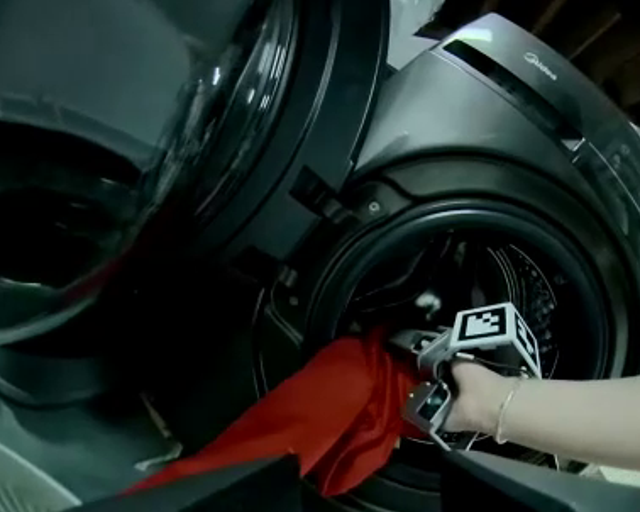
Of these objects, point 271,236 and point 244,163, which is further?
point 271,236

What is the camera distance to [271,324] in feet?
0.997

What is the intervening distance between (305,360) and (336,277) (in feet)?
0.360

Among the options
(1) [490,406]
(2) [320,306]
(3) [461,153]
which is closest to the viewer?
(1) [490,406]

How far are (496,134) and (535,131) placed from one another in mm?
46

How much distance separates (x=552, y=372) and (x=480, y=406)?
0.686 ft

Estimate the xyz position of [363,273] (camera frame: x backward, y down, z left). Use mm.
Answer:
(-276, 18, -46)

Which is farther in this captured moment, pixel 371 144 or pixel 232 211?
pixel 371 144

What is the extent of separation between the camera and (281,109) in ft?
0.579

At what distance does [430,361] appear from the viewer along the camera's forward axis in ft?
0.777

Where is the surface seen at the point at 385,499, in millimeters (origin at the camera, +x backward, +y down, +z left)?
(-241, 333, -79)

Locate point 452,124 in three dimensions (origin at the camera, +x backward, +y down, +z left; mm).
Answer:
(-239, -141, -127)

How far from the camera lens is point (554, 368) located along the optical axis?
24.9 cm

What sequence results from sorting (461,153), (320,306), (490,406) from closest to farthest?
(490,406) < (461,153) < (320,306)

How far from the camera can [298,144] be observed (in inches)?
7.70

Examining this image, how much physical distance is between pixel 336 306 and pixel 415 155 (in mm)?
180

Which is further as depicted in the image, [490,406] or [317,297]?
[317,297]

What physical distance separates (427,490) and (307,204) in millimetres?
391

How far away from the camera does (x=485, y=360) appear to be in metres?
0.212

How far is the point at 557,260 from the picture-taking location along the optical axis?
20.7 centimetres

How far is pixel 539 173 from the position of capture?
0.688 ft

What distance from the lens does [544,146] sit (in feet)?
0.680

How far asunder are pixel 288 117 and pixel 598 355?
40.1 cm
